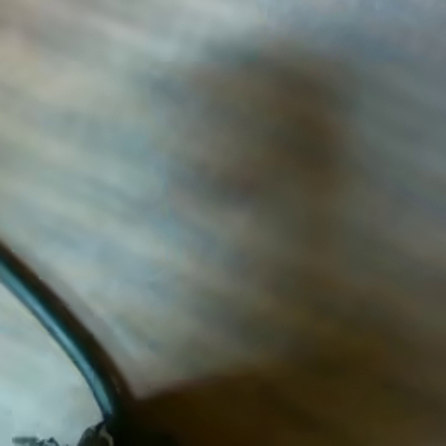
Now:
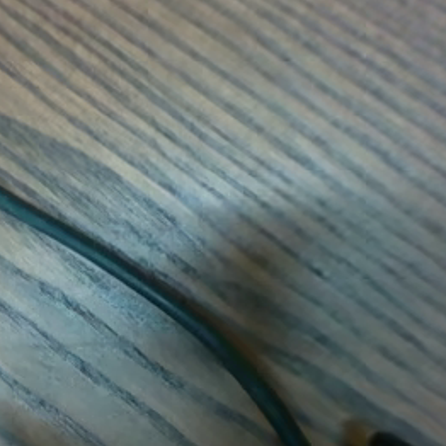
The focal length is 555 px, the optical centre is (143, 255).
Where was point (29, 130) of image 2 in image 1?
out of view
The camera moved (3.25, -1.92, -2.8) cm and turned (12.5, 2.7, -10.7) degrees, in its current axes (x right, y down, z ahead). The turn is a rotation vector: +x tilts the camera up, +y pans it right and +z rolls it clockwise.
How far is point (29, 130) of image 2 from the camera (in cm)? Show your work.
Same point in image 1: out of view, so can't triangulate
Depth: about 12.2 cm
